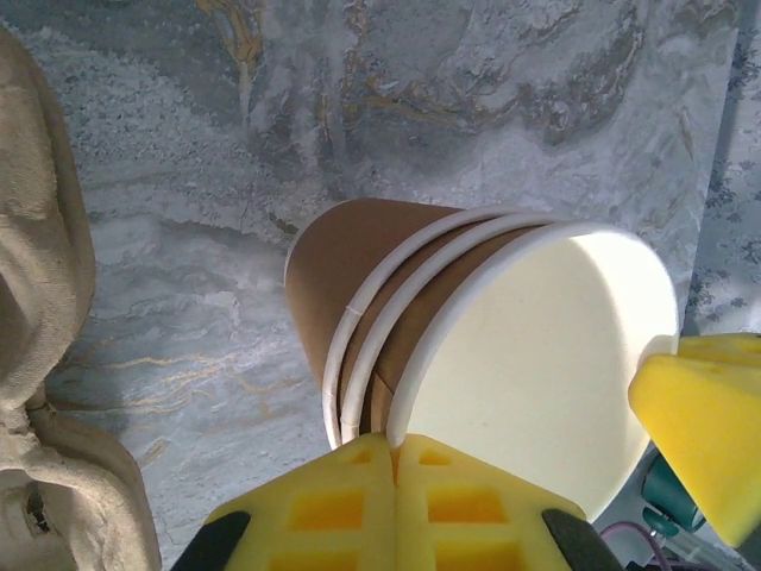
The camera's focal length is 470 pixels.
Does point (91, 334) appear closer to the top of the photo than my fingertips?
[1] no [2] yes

2

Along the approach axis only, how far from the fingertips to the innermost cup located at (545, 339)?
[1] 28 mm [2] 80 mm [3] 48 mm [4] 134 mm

3

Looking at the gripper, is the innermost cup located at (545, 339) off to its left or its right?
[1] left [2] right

2

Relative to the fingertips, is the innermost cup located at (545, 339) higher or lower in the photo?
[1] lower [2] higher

2

